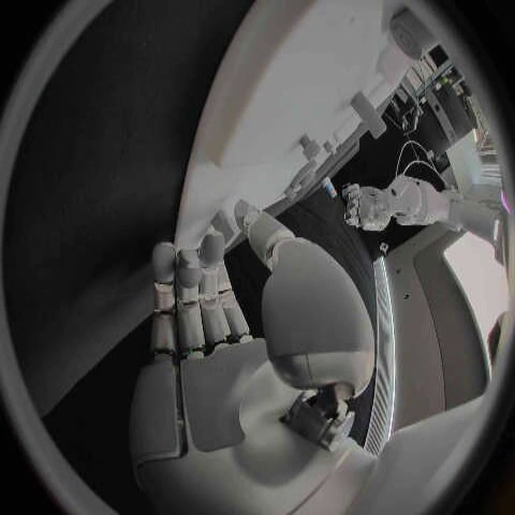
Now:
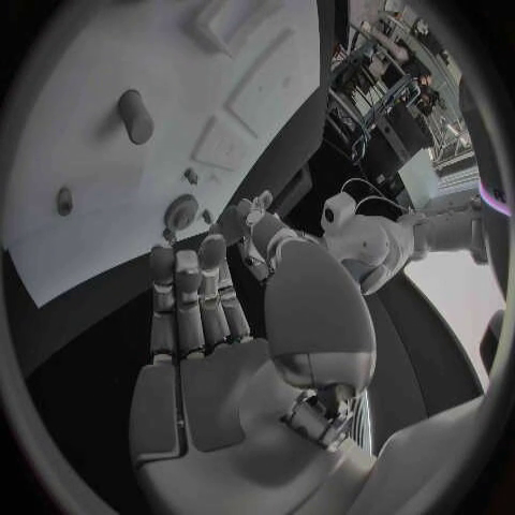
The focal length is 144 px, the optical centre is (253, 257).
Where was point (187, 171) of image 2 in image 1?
[325, 142]
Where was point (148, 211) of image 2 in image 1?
[293, 169]
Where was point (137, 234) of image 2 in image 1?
[277, 187]
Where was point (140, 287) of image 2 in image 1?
[238, 238]
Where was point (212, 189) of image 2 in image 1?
[321, 155]
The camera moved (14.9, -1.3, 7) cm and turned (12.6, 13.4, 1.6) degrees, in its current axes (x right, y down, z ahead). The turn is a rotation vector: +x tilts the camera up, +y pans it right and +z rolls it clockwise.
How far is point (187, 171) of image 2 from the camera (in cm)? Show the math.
Same point in image 1: (325, 142)
Lens distortion: too large to triangulate
Depth: about 16.4 cm
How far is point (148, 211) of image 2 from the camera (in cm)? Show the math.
Same point in image 1: (293, 169)
Lens distortion: too large to triangulate
Depth: about 15.8 cm
